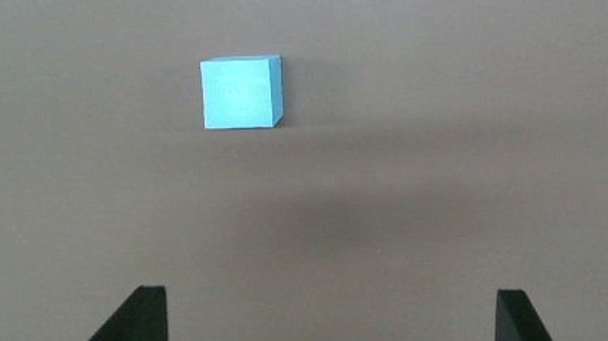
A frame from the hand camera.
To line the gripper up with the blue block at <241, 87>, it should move 10.0 cm left and 3.7 cm up.
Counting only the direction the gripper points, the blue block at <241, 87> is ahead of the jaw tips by 32.1 cm.
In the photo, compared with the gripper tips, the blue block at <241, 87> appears higher.
